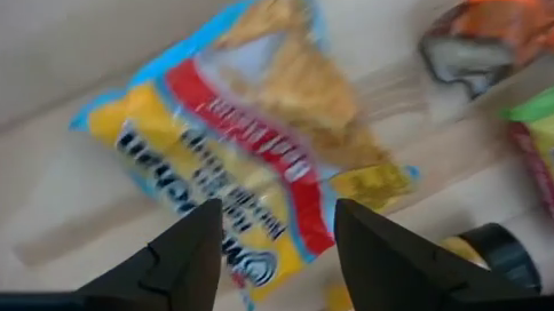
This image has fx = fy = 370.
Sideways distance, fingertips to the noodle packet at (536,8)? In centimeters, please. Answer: Right 11.8 centimeters
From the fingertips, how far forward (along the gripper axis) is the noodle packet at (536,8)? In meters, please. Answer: 0.079 meters
